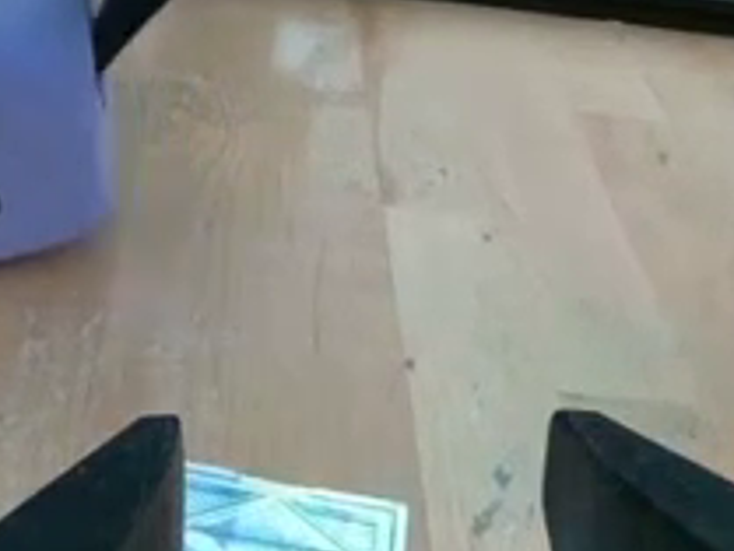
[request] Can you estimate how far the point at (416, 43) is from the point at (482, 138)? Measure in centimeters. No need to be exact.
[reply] ~9 centimeters
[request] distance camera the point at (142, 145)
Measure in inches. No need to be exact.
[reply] ~17 inches
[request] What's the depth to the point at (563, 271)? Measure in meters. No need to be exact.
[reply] ~0.41 meters
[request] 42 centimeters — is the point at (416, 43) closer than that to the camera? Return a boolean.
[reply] false
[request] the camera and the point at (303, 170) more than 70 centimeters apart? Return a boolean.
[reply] false
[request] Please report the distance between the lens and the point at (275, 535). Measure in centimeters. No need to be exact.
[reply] ~26 centimeters
